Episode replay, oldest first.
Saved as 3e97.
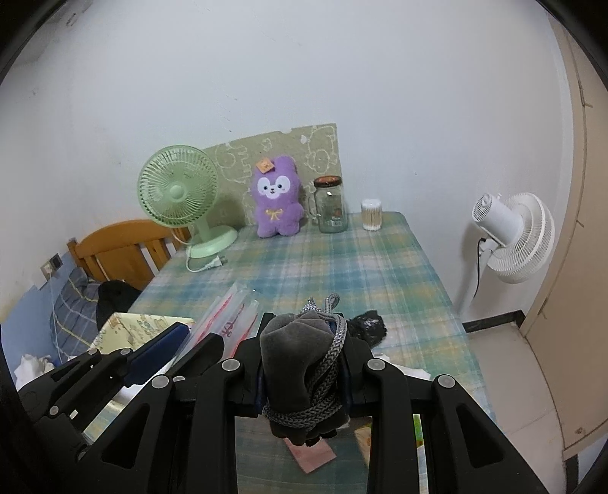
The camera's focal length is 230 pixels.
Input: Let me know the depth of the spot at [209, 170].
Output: around 50.0 cm
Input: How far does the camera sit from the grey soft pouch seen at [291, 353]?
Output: around 7.5 cm
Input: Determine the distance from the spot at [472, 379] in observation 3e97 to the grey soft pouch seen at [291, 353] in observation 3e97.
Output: around 29.6 cm
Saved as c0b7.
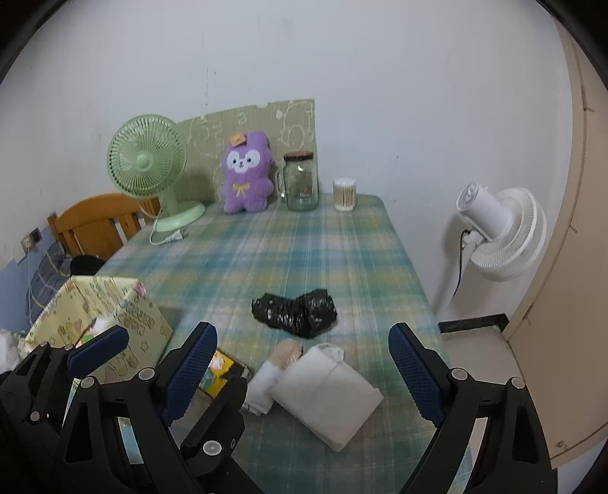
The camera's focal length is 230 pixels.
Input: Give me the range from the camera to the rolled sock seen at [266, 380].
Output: around 20.4 cm
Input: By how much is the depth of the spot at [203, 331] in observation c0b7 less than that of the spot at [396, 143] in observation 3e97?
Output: 46.1 cm
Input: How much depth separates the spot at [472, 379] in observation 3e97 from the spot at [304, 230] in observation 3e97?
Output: around 42.5 cm
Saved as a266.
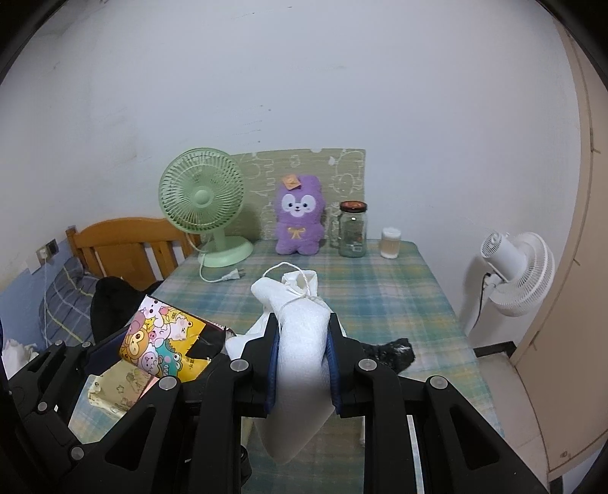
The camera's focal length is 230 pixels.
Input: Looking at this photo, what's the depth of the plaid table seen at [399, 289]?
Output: around 48.4 cm
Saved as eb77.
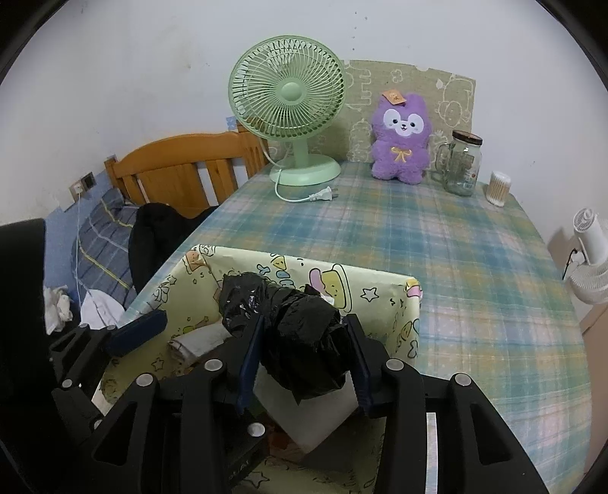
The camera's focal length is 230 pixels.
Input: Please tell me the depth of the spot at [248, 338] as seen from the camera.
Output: around 9.5 cm
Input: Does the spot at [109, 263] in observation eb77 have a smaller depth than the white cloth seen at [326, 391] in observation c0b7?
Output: no
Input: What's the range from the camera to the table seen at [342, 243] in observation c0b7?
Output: around 43.2 cm
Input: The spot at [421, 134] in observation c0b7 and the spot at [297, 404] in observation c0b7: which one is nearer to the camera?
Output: the spot at [297, 404] in observation c0b7
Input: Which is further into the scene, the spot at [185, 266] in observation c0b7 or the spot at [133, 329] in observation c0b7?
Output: the spot at [185, 266] in observation c0b7
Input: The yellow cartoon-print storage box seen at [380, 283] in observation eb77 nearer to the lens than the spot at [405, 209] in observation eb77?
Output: yes
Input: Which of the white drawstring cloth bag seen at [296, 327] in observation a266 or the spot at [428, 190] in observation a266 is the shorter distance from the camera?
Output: the white drawstring cloth bag seen at [296, 327] in observation a266
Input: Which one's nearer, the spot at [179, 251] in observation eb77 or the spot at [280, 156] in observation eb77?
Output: the spot at [179, 251] in observation eb77
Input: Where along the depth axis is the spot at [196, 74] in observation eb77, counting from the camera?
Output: around 48.4 cm
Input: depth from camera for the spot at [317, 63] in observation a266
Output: around 46.6 cm
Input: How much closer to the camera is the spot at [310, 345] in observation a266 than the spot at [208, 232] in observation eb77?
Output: 30.0 cm
